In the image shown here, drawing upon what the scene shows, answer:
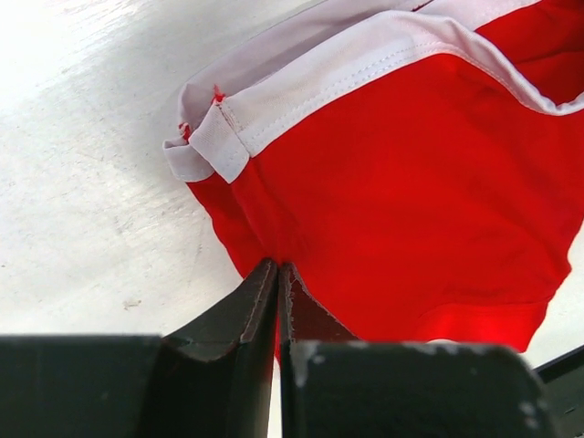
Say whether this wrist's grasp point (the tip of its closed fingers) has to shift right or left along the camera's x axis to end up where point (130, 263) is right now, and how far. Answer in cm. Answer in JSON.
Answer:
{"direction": "left", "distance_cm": 7.0}

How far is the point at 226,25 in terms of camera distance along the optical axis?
144 mm

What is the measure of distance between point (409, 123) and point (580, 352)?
0.313 metres

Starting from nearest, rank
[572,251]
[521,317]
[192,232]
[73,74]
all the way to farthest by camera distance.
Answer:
[73,74]
[192,232]
[521,317]
[572,251]

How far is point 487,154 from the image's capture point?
0.593 ft

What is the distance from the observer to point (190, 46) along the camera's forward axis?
0.145 metres

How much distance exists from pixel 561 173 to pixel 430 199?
0.226 ft

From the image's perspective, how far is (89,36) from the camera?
0.445 ft

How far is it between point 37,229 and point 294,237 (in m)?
0.109

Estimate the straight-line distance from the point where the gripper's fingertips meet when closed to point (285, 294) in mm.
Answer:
44

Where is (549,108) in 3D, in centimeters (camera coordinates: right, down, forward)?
(10.8, -4.6, 16.4)

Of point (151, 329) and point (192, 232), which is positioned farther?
point (151, 329)

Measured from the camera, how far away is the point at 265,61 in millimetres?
150

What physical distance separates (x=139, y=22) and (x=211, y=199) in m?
0.070

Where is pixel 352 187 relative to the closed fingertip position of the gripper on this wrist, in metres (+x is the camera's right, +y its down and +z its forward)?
(0.032, -0.032, 0.023)

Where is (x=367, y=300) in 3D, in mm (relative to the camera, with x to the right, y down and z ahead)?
(39, 42, 202)

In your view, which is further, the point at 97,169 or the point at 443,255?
the point at 443,255

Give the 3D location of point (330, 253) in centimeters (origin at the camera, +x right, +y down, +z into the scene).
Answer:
(1.8, 1.6, 18.4)

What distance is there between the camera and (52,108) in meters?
0.144

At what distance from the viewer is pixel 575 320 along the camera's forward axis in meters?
0.305

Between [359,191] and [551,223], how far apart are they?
10.9 cm

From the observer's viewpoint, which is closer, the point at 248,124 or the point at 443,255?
the point at 248,124

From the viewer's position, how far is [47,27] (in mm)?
131

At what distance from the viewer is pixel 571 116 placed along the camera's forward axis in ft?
0.598

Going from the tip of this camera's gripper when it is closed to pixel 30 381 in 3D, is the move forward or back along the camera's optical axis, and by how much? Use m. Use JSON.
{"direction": "back", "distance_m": 0.118}

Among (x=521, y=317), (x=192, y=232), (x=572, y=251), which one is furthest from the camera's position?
(x=572, y=251)

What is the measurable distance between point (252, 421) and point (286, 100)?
0.375 feet
